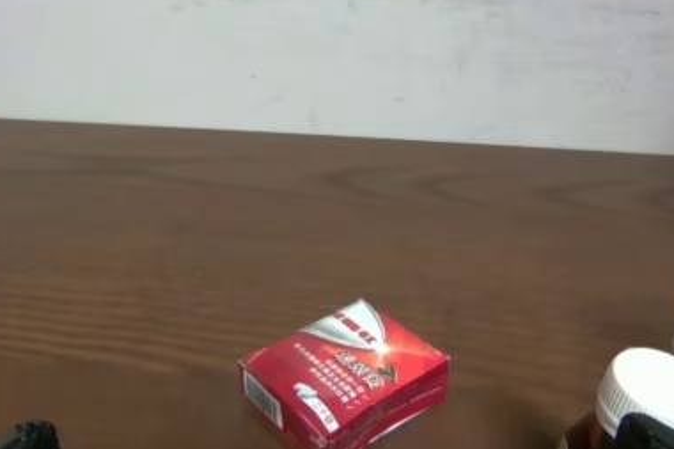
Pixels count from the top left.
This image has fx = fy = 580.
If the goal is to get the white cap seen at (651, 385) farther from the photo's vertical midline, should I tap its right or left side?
left
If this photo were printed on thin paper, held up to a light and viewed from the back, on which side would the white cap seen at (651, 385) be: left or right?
left
